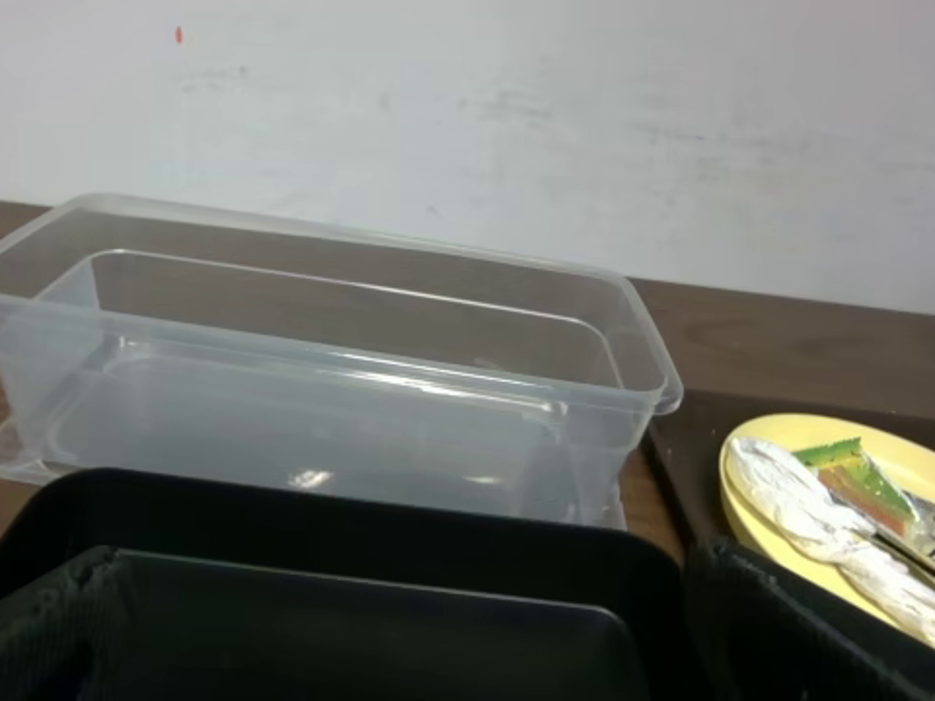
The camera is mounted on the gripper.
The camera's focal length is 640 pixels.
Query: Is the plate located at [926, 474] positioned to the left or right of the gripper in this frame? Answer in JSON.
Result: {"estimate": "right"}
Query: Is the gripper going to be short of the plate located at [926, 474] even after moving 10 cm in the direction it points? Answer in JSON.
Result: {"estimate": true}
